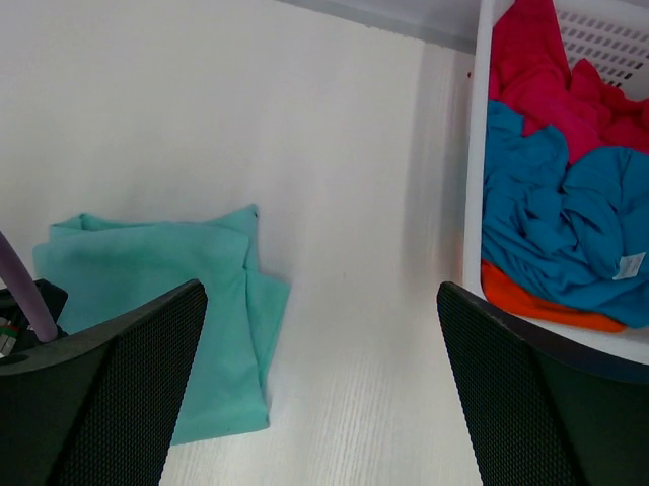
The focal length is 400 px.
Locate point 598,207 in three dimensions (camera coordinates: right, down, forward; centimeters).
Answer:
(25.6, -3.3, 37.0)

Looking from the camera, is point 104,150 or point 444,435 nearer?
point 444,435

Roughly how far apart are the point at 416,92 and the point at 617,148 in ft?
0.692

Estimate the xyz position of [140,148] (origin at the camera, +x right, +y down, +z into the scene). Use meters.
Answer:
(-0.189, -0.096, 0.401)

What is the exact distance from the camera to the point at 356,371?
37.3 centimetres

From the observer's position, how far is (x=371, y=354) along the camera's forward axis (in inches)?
14.91

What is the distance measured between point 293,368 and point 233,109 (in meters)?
0.274

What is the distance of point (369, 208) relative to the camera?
415 mm

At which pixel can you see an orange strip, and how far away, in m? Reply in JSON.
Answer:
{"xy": [547, 310], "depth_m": 0.335}

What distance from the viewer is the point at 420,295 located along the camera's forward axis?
1.309 ft

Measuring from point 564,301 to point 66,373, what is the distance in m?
0.354

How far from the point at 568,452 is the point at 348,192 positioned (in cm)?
35.9

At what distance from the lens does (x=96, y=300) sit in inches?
12.68

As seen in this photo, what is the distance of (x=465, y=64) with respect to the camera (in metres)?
0.478

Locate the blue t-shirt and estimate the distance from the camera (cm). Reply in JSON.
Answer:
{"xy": [547, 214], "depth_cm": 35.5}

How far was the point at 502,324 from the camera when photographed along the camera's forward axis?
0.324 ft

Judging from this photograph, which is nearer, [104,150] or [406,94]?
[104,150]

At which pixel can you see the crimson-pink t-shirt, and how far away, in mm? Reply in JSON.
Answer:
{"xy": [537, 71], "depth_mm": 435}

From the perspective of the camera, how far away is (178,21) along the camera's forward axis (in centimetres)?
44.6

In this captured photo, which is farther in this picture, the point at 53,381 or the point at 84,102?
the point at 84,102
